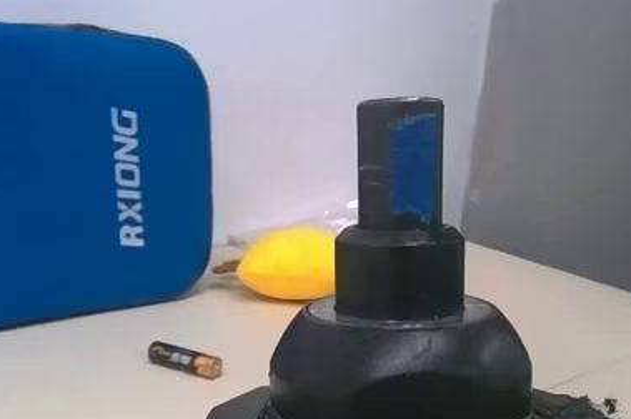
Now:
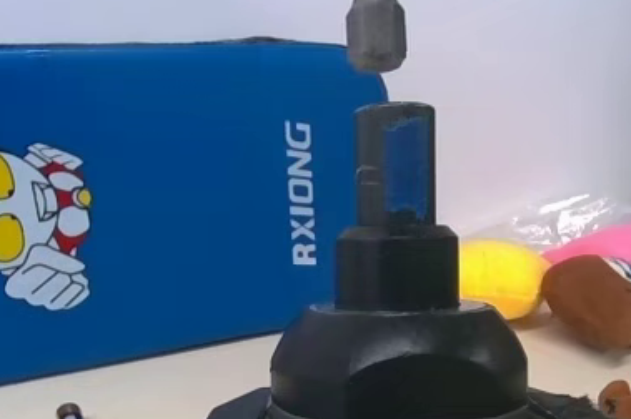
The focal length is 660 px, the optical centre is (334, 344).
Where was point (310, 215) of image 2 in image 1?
[137, 198]
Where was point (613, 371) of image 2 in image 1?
hidden
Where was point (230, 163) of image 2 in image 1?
[57, 144]
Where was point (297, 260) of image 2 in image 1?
[124, 241]
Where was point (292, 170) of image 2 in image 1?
[118, 155]
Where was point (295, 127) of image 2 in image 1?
[121, 114]
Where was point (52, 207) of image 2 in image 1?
out of view
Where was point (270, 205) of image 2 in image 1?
[98, 187]
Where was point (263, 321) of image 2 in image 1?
[94, 299]
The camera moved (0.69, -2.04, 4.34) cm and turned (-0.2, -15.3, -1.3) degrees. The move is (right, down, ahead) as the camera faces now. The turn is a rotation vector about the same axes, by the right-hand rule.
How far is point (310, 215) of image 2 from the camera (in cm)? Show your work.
In image 1: (137, 198)
Lens distortion: small
Corrected for the turn = (137, 198) rotated by (0.2, 15.3, 1.3) degrees = (322, 199)
Shift in y = 199 - 215 = -16 px
Pixels from centre = 199 - 344 = -145 px
Depth = (focal length * move down - pixels from centre * move ahead) / shift = (660 * (-2.04) - (-145) * 4.34) / (-16) = (-1346.4 - (-629.3)) / (-16) = -717.1 / (-16) = 44.8 cm
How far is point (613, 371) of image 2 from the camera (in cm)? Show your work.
In image 1: hidden, so can't triangulate
Depth ≈ 41.9 cm
